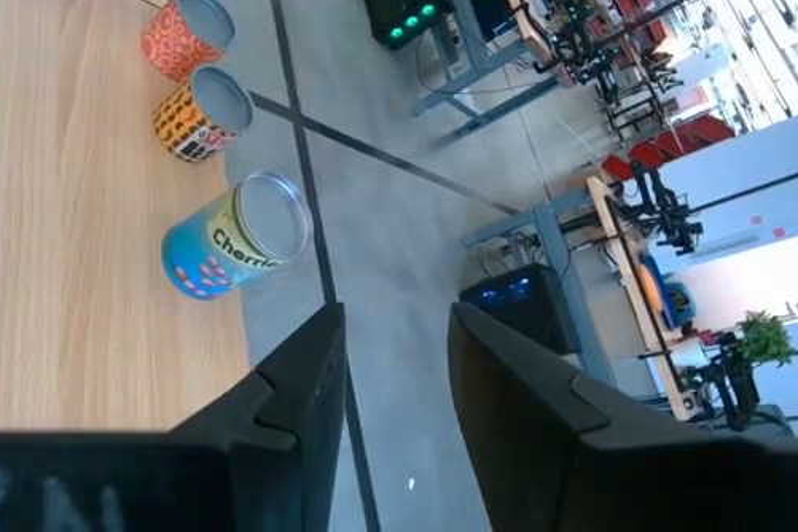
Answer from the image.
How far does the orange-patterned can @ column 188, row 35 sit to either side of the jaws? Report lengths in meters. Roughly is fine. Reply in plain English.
The lateral offset of the orange-patterned can @ column 188, row 35 from the gripper fingertips is 0.14 meters to the left.
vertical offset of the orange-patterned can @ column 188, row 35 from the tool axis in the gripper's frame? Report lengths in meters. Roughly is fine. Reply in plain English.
The gripper's vertical error to the orange-patterned can @ column 188, row 35, expressed in its own frame, is 0.07 meters up.
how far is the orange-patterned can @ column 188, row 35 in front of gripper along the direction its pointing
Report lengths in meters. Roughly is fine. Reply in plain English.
The gripper's remaining advance to be level with the orange-patterned can @ column 188, row 35 is 0.36 meters.
